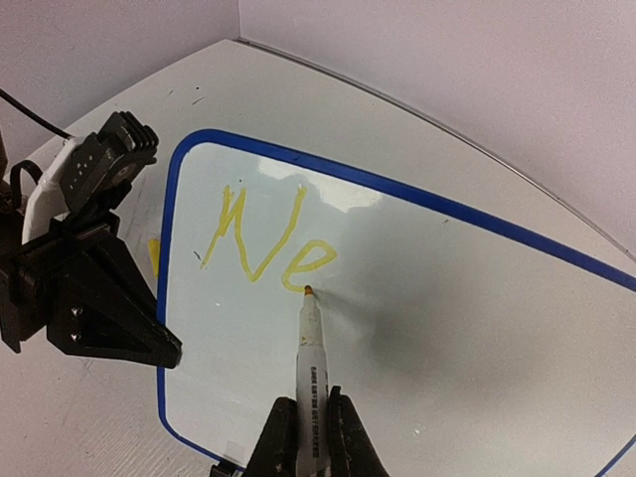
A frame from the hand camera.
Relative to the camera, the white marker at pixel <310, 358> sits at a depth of 0.101 m.
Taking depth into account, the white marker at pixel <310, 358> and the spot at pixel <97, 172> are 0.119 m apart.
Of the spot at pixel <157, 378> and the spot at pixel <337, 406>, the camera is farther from the spot at pixel <157, 378>.
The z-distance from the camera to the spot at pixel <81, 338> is 0.165 m.
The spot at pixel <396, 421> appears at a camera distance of 0.153 m.
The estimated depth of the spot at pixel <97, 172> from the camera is 0.130 m.
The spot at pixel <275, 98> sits 0.479 m from the camera.
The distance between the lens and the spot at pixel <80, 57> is 0.407 m.
